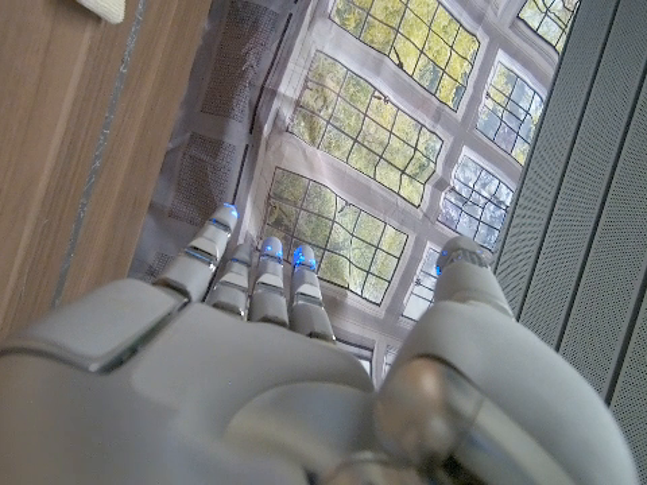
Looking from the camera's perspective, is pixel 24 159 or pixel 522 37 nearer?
pixel 24 159

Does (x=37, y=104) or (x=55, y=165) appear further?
(x=55, y=165)

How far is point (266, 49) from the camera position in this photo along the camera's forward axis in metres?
0.570

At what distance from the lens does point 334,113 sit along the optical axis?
0.599 metres

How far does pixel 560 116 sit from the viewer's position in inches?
63.16

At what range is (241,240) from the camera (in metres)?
0.601

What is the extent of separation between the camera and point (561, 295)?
133.1 cm

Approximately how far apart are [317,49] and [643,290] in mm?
1322

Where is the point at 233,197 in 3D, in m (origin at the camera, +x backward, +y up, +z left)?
(-0.580, 0.081, 0.179)

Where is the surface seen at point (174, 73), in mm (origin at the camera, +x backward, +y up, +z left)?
(-494, 262, 252)

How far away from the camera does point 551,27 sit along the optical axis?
2.679 ft

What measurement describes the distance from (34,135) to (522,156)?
0.949 metres

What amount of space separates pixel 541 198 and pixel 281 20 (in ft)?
4.966

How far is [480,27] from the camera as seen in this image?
734 mm

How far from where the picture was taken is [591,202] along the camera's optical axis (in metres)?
1.362

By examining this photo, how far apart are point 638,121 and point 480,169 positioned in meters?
1.059

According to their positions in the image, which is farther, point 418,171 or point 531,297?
point 531,297
